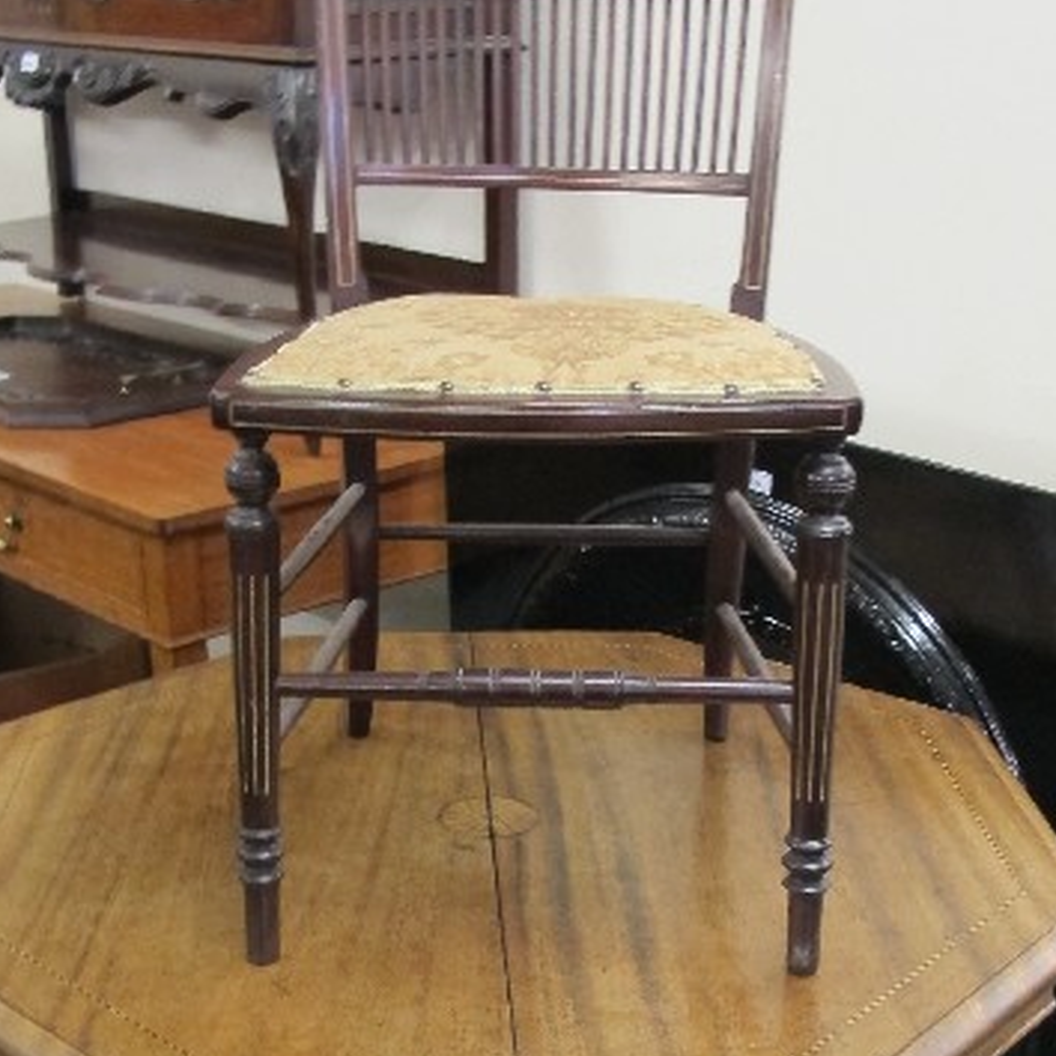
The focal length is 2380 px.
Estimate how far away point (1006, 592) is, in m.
2.09
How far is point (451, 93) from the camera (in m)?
2.23
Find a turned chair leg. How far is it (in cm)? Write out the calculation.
Position in the image: (255, 690)
Endpoints: (249, 434), (261, 965)
Span in the image = √((261 − 249)² + (965 − 434)²) = 531 px
Physical span ≈ 33.9 cm
Distance = focal length × physical span / span in the image = 2380 × 33.9 / 531 = 151.9 cm
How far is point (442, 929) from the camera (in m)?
1.60
